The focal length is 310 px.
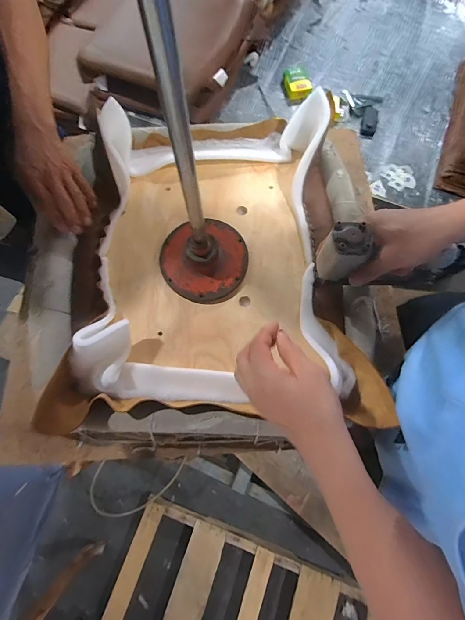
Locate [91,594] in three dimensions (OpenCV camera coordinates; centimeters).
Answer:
(-55.3, 110.3, 131.1)

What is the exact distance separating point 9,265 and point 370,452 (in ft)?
2.958

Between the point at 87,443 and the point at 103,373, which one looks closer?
the point at 103,373

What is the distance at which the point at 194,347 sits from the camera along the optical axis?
495 millimetres

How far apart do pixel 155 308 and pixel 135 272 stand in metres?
0.072

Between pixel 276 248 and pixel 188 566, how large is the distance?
136.0cm

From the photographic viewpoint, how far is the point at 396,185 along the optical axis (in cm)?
96.2

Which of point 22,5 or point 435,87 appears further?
point 435,87

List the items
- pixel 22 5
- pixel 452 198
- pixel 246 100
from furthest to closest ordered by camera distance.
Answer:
pixel 246 100
pixel 452 198
pixel 22 5

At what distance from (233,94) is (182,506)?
164.8cm

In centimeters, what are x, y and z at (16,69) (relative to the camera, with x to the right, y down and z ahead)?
(-32.7, -36.5, 44.3)

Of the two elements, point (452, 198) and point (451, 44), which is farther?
point (451, 44)

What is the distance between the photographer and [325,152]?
1.819ft

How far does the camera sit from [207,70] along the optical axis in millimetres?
865

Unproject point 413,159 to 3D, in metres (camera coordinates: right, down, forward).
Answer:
(0.597, -0.501, 0.985)

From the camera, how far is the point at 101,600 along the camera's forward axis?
131.9 cm

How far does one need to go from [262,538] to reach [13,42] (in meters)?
1.714

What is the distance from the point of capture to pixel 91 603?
130.1 cm

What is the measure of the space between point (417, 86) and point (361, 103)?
0.257 metres

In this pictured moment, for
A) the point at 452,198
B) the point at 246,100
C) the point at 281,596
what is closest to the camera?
the point at 452,198

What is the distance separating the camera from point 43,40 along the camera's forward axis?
0.463 metres

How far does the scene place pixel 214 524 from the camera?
1357 mm

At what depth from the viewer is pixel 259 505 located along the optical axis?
138.8 centimetres
